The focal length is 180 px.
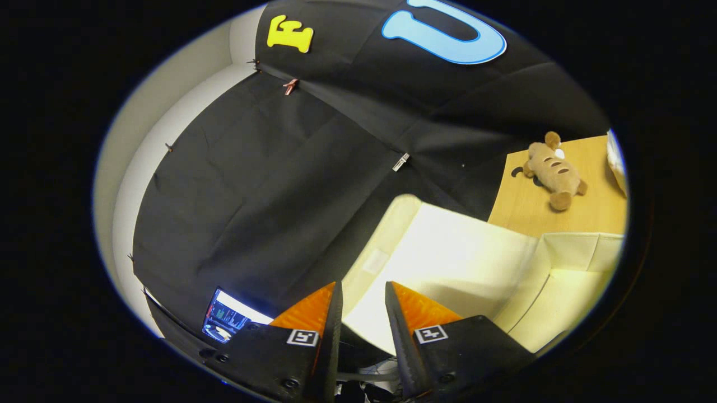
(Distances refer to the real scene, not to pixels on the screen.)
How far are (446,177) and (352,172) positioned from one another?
43.3 centimetres

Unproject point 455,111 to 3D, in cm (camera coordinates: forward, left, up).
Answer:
(51.7, -33.4, 40.4)

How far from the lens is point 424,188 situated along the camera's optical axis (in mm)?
789

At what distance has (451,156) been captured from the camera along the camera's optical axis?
0.716 m

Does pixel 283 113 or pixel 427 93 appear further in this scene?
pixel 283 113

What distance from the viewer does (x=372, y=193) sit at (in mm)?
750

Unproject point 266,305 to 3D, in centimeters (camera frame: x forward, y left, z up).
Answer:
(62.2, 42.7, -49.3)

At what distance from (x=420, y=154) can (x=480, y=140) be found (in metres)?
0.282

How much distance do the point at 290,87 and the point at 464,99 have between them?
846mm

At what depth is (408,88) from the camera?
519 mm

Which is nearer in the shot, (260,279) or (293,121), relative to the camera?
(260,279)

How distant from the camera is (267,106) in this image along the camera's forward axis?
70.4 centimetres

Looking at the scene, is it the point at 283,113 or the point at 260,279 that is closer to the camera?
the point at 260,279

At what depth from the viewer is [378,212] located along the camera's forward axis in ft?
2.453

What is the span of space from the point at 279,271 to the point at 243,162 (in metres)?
0.561

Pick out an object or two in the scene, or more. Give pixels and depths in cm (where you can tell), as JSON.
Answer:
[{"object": "lit screen", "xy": [224, 319]}, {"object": "brown plush toy", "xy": [554, 170]}, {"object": "cream fabric storage box", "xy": [566, 302]}, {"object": "wooden table", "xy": [521, 215], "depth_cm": 34.1}]

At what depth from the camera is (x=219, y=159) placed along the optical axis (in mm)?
635

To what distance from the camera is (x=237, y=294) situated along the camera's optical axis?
591 mm
